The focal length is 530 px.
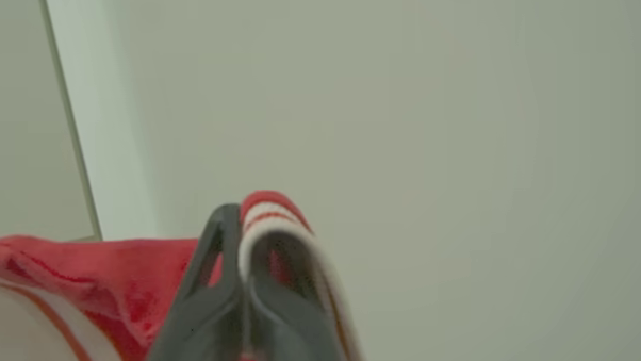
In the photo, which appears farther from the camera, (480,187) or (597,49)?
(480,187)

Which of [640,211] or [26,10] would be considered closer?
[640,211]

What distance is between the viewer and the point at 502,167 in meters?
0.515

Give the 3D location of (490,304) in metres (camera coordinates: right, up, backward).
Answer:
(0.173, -0.127, -0.547)

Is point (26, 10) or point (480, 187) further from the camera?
point (26, 10)

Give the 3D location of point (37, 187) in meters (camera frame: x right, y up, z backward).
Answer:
(-0.370, -0.009, -0.646)

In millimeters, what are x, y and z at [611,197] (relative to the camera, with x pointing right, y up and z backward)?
(252, -15, -475)

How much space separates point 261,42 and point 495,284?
381 mm

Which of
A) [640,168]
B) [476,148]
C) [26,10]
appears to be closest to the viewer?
[640,168]

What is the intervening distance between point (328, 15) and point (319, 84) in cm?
7.5

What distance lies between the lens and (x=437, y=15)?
0.522 meters

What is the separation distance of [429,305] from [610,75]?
279 millimetres

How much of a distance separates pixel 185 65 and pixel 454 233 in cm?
41.4

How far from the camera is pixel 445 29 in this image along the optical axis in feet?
1.701

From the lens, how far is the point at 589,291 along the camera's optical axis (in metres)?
0.502

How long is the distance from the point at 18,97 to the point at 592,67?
64.6 centimetres

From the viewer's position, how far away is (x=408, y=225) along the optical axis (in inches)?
22.27

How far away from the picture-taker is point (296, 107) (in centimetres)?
61.8

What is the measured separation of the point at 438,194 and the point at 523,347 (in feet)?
0.593

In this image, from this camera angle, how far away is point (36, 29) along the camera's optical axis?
66.9 centimetres

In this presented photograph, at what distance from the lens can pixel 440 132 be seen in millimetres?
534

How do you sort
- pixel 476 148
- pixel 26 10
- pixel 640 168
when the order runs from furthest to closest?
pixel 26 10 → pixel 476 148 → pixel 640 168

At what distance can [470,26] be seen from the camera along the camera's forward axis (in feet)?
1.664
